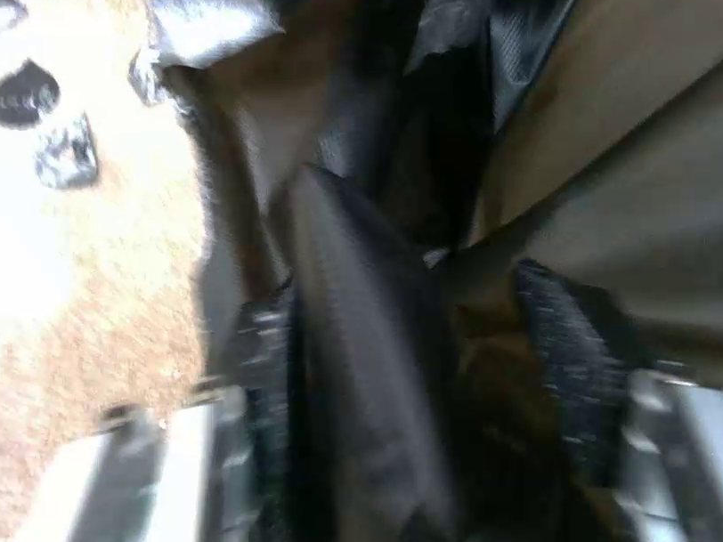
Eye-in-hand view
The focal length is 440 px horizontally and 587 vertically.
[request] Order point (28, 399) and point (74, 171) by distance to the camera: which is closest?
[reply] point (28, 399)
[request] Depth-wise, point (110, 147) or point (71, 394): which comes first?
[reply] point (71, 394)
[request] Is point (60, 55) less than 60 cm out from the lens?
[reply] yep
